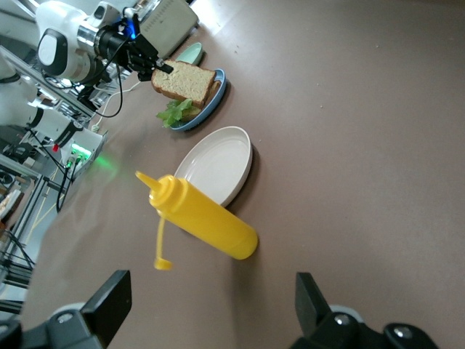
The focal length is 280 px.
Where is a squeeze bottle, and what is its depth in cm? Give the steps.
Position in the image: (179, 203)
Opposite edges: (185, 230), (204, 194)
Span in pixels = sqrt((204 - 185)^2 + (230 - 194)^2) = 41 px
Real span ≈ 4.6 cm
Distance from the camera = focal length * real span / span in pixels = 280 * 4.6 / 41 = 31.4 cm
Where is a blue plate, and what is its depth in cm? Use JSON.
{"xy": [179, 126], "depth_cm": 71.3}
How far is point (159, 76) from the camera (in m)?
0.672
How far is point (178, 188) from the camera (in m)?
0.289
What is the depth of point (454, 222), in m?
0.238
